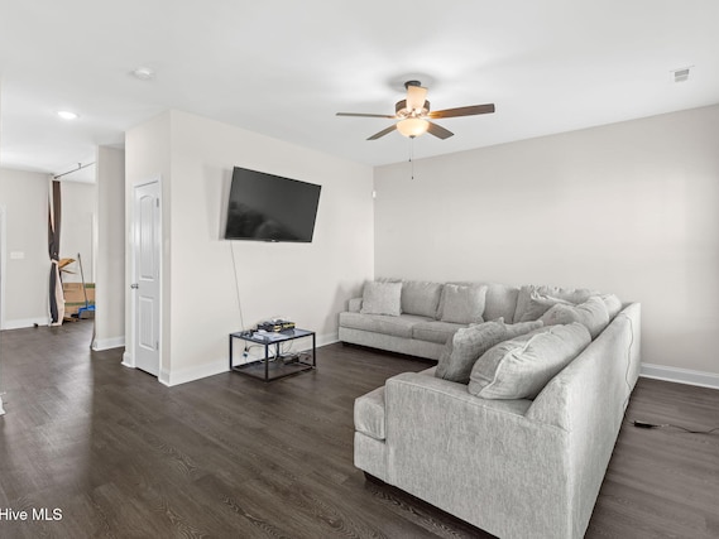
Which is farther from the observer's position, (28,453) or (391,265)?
(391,265)

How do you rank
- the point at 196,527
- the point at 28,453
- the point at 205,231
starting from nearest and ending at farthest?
the point at 196,527 < the point at 28,453 < the point at 205,231

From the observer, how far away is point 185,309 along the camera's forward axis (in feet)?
12.7

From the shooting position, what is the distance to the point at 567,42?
105 inches

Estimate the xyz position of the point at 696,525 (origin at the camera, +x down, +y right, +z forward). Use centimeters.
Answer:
(122, 160, 187)

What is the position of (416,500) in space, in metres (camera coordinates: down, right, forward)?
(1.19, 0.29, 1.99)

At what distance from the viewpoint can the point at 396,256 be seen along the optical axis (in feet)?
20.0

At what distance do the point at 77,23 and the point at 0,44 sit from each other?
2.41ft

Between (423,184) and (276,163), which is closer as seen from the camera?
(276,163)

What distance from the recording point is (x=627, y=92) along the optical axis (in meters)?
3.49

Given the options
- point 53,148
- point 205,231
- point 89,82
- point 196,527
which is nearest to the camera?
point 196,527

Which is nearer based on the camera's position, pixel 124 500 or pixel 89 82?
pixel 124 500

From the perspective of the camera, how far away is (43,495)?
6.62 ft

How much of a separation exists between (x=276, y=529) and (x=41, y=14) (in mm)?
3179

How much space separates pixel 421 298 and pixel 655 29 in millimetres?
3601

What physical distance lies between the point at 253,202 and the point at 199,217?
2.03ft

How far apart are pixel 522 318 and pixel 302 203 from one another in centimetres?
290

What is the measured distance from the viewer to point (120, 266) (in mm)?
5194

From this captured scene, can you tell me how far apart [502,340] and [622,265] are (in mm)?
3012

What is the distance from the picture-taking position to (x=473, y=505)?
67.0 inches

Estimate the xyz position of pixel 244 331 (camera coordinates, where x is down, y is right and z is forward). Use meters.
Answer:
(0.71, -1.33, 4.40)

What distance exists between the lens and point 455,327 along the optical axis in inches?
181

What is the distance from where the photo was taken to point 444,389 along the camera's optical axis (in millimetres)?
1814
